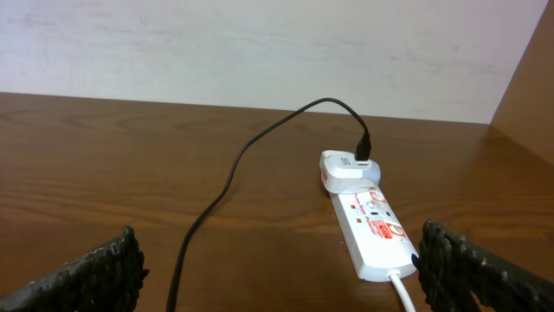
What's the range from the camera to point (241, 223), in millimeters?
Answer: 324 millimeters
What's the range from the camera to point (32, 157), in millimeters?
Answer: 400 millimeters
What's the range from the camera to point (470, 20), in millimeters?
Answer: 545 millimeters
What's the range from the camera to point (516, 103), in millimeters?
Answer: 585 millimeters
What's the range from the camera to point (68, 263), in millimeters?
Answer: 263 millimeters
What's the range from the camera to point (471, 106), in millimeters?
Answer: 638 millimeters
